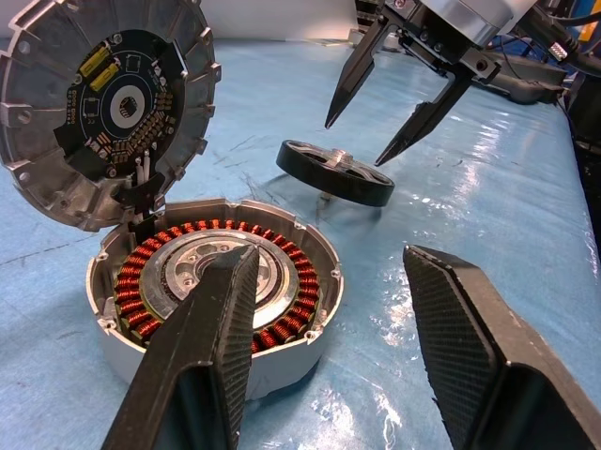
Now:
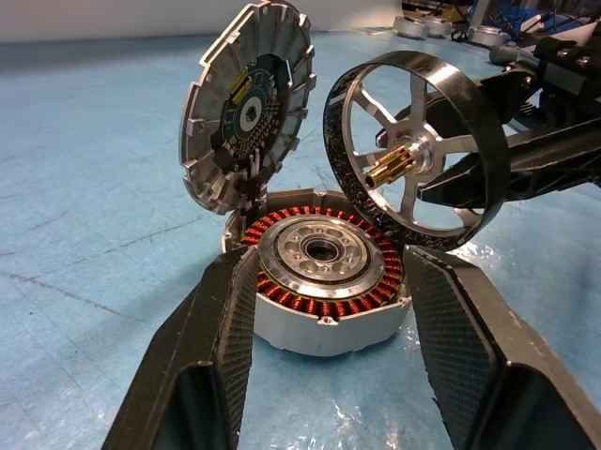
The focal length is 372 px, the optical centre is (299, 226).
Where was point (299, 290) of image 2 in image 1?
hidden
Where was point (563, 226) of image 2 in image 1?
[508, 238]
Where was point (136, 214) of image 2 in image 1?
[13, 230]
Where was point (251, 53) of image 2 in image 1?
[107, 25]
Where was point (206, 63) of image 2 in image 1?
[18, 26]
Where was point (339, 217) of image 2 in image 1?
[253, 231]
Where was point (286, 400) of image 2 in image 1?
out of view
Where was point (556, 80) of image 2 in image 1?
moved
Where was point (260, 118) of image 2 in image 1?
[145, 113]
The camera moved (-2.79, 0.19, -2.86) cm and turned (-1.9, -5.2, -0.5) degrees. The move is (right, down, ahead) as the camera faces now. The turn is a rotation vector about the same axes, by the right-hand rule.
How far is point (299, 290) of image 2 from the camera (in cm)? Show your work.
In image 1: hidden, so can't triangulate
Depth ≈ 15.6 cm
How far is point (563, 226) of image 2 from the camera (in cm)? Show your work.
In image 1: (508, 238)
Lens distortion: small
Corrected for the turn = (508, 238) rotated by (1.9, 5.2, 0.5) degrees = (555, 228)
Shift in x = 555 - 563 = -8 px, too small to triangulate
Depth ≈ 27.8 cm
